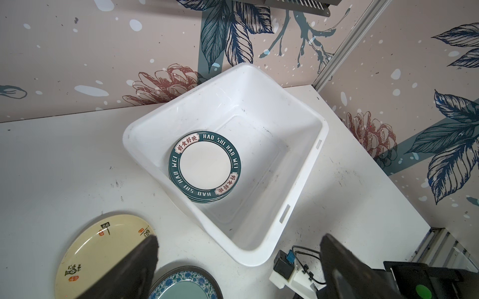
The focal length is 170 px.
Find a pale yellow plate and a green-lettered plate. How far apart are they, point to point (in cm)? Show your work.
Pale yellow plate: at (103, 256), depth ≈ 31.1 cm
Green-lettered plate: at (204, 166), depth ≈ 44.1 cm
Difference across the image ≈ 21.5 cm
Depth difference = 44.1 − 31.1 = 13.0 cm
Distance = √(difference across the image² + depth difference²) = √(21.5² + 13.0²) = 25.1 cm
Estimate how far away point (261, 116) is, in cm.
60.1
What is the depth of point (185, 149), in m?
0.444
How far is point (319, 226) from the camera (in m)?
0.469
